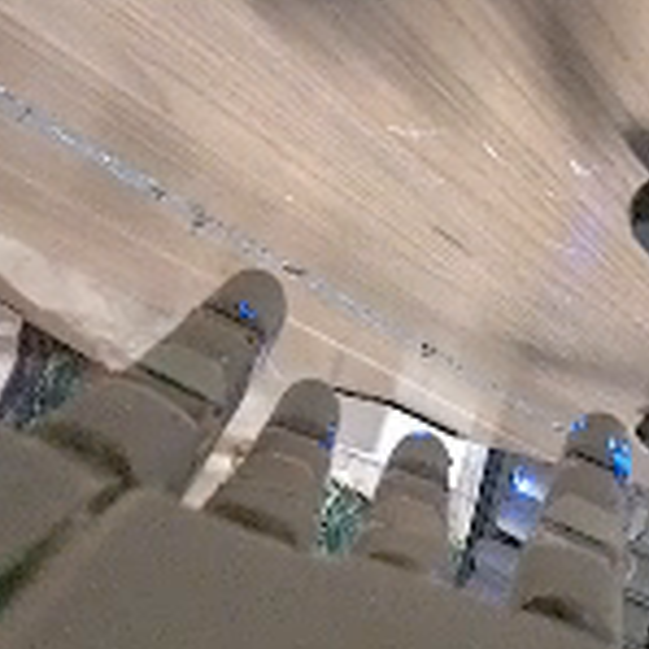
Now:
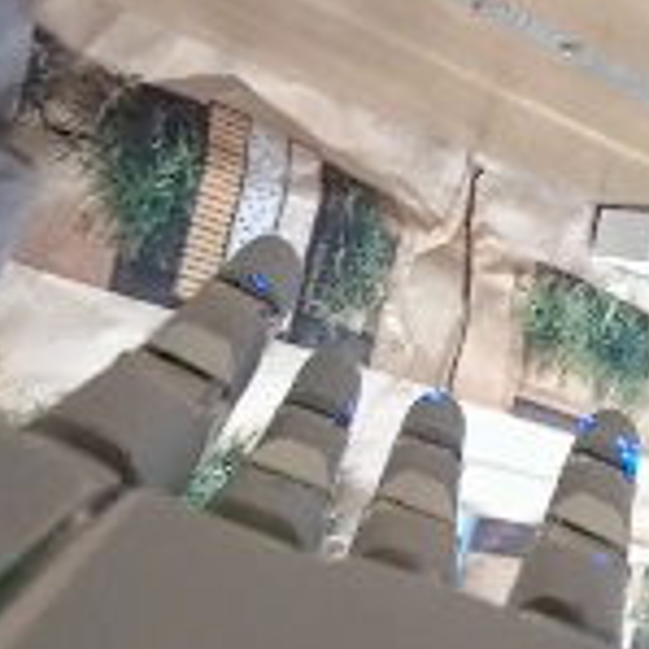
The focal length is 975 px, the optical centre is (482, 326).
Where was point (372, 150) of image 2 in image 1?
[85, 313]
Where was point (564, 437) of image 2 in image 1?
hidden
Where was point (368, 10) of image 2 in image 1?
[83, 199]
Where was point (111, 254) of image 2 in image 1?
out of view
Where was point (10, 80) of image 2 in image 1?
out of view
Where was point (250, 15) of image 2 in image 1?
out of view
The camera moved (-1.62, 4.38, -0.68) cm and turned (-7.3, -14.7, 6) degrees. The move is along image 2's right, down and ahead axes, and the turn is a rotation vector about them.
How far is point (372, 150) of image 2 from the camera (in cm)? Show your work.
Same point in image 1: (85, 313)
Lens distortion: small, but non-square pixels can throw off triangulation
Depth: about 70.6 cm
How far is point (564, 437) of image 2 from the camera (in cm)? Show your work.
Same point in image 1: hidden, so can't triangulate
Depth: about 87.7 cm
